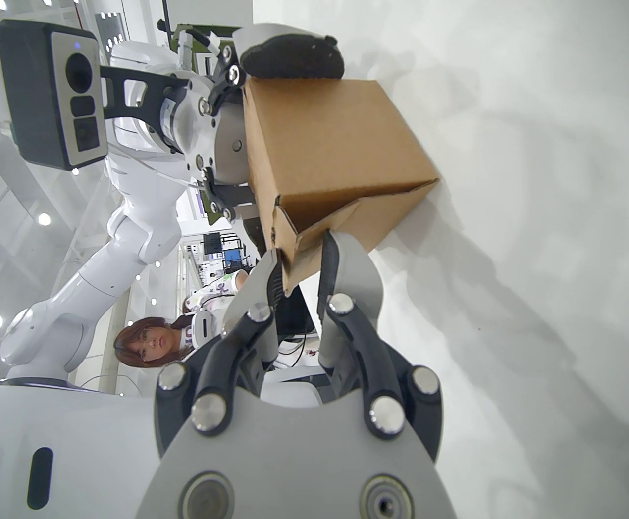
1. How far off is pixel column 439, row 22 from whoever took this picture?
about 9.3 cm
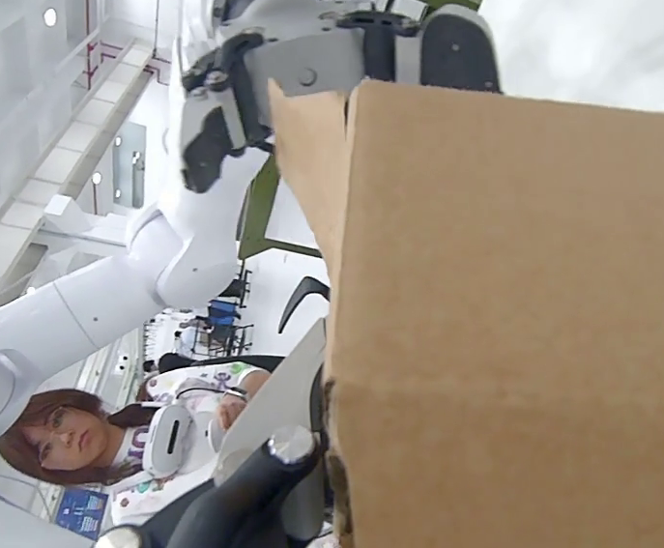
2. How far off is pixel column 593, row 55 from whoever took this picture?
about 31.7 cm
